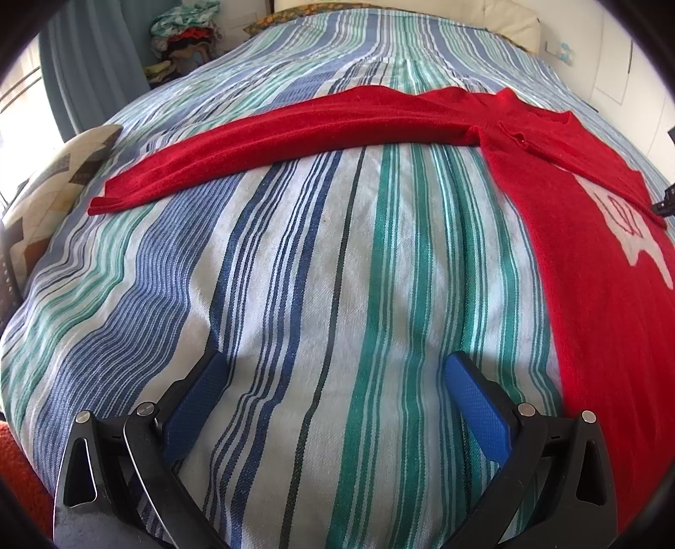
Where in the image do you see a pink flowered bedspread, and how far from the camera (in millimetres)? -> I can't answer that: there isn't a pink flowered bedspread in the photo.
Can you see the striped bedspread? -> Yes
Out of pixel (x=243, y=78) and pixel (x=396, y=339), which is closer in? Reply in plain English. -> Pixel (x=396, y=339) is the nearer one.
How far off is pixel (x=539, y=306) from whoever took this picture? Reply in plain English. -> 90 mm or so.
